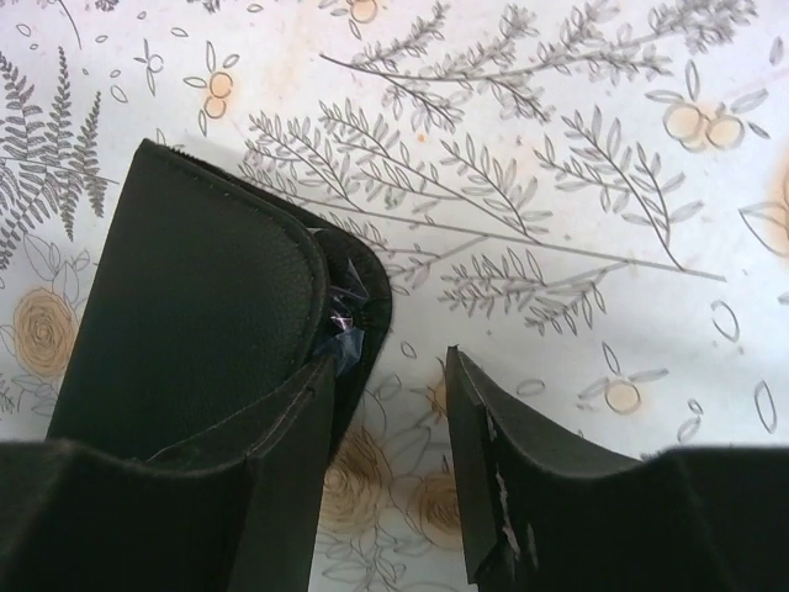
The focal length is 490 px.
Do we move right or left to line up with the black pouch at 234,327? Left.
